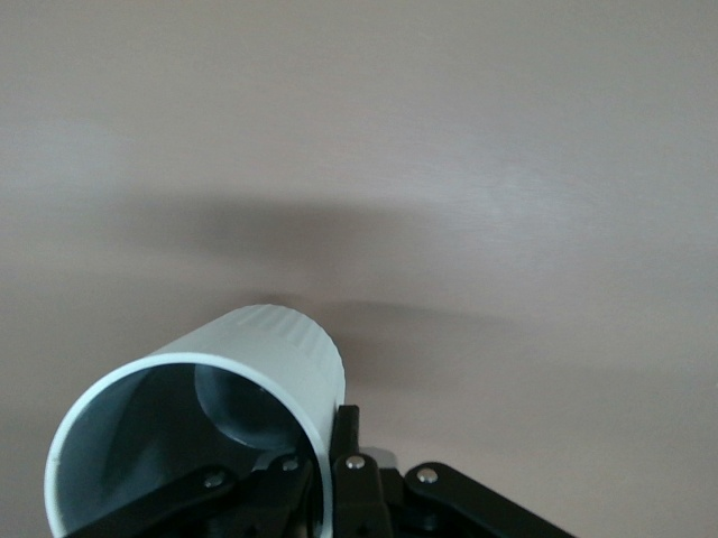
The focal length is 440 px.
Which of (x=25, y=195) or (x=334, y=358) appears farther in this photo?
(x=25, y=195)

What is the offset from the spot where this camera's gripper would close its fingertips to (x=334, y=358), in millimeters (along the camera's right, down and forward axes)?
(-2, -17, 46)

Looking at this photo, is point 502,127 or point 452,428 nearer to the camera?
point 502,127

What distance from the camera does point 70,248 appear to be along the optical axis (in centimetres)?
25.0

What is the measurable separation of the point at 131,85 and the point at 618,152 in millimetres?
263

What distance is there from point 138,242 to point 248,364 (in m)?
0.154

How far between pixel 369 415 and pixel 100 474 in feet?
0.472

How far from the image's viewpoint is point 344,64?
0.743ft

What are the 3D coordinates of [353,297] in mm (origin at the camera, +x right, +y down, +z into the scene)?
(-4, 15, 245)

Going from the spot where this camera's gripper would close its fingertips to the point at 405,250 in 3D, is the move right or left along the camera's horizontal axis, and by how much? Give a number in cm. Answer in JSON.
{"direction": "right", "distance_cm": 3.5}

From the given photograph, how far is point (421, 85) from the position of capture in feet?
0.741

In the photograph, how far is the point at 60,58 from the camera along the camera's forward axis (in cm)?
23.4

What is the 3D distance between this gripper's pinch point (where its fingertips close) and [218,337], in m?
0.055

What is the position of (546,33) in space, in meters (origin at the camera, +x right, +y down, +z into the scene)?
(0.094, -0.121, 0.218)

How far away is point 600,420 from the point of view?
24.7 cm

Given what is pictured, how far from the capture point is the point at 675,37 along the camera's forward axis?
8.48 inches

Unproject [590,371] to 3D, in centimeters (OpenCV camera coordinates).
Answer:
(12.9, 5.7, 24.3)

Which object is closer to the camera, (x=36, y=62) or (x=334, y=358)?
(x=334, y=358)

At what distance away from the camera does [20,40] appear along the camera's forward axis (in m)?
0.234

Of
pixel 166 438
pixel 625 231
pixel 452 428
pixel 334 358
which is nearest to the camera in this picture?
pixel 166 438

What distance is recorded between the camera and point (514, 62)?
0.727 ft

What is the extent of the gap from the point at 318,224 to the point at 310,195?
0.016 meters

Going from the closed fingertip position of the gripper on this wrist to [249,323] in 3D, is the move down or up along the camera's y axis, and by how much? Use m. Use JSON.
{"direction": "up", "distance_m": 0.037}

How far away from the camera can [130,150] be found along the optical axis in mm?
239

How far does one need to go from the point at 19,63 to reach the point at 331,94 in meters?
0.172

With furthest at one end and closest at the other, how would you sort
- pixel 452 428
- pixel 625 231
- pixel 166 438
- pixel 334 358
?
pixel 452 428, pixel 625 231, pixel 334 358, pixel 166 438

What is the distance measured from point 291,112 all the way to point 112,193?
0.365ft
